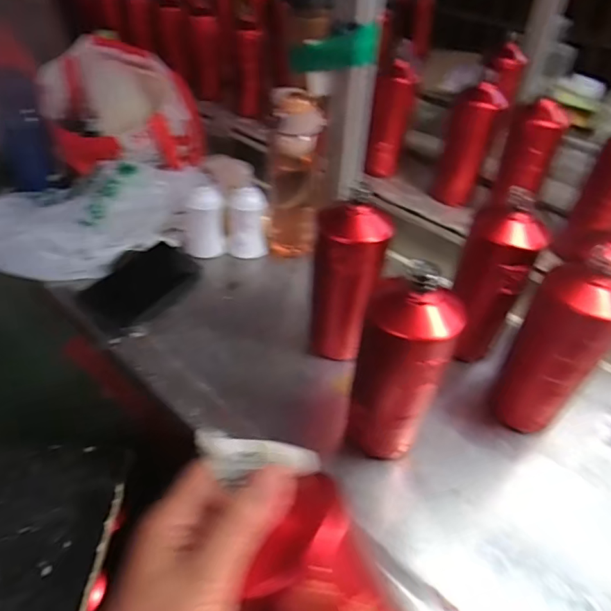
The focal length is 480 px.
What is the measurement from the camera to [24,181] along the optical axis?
80.7 cm

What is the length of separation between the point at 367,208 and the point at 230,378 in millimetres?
242

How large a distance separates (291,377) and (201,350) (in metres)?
0.113

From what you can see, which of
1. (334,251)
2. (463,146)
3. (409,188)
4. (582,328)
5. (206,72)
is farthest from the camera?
(206,72)

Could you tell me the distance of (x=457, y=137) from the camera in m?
0.780

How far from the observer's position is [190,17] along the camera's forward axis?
1.072m

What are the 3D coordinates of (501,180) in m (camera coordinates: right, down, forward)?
(0.305, -0.195, 0.748)

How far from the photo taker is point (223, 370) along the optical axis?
55.7cm

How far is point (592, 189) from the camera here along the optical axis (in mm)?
659

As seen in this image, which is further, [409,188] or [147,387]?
[409,188]

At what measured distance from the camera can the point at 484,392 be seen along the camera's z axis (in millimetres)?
565

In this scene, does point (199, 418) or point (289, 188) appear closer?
point (199, 418)

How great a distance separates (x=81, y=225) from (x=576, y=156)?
36.60 inches

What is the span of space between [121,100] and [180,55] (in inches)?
19.12

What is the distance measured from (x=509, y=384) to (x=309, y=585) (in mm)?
370

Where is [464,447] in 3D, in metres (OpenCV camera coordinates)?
(0.170, 0.151, 0.513)

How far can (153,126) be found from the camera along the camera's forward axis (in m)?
0.714

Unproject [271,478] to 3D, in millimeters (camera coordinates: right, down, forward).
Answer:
(-16, 82, 229)

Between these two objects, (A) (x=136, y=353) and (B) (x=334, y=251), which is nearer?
(B) (x=334, y=251)

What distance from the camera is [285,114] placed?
1.982 ft

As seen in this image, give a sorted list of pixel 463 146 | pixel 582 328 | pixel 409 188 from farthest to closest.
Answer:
pixel 409 188 > pixel 463 146 > pixel 582 328

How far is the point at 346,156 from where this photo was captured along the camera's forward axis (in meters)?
0.677

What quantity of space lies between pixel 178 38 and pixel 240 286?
29.50 inches
